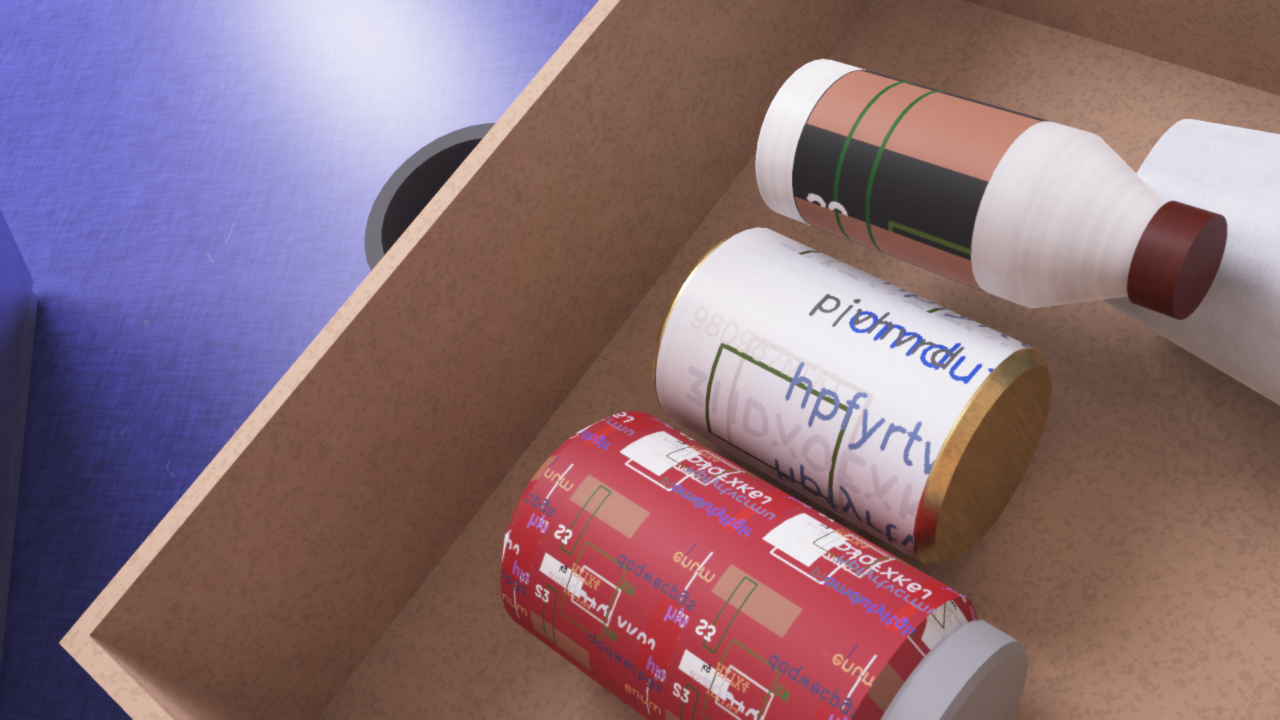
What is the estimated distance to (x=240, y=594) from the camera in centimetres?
41.6

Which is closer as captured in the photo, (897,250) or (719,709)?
(719,709)

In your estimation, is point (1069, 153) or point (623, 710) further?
point (623, 710)

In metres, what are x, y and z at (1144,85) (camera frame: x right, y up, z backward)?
(0.189, 0.103, -0.492)

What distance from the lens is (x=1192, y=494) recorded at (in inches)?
16.23

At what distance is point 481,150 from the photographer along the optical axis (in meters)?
0.421

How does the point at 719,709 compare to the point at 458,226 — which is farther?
the point at 458,226

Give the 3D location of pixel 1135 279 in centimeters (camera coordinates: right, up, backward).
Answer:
(13.3, 2.2, -35.2)

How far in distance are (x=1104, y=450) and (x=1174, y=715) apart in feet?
0.286

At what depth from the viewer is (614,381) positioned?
50.4 centimetres

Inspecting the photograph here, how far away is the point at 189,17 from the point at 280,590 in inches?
16.05

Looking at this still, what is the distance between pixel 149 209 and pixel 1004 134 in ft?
1.448

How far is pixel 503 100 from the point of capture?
1.981 feet

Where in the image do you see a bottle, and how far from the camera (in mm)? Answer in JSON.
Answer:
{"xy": [980, 194], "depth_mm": 367}

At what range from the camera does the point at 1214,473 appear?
0.413 metres

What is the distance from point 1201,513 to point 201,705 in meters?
0.313

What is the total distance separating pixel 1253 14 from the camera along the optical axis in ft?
1.469

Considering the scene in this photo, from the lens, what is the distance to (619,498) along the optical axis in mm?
385
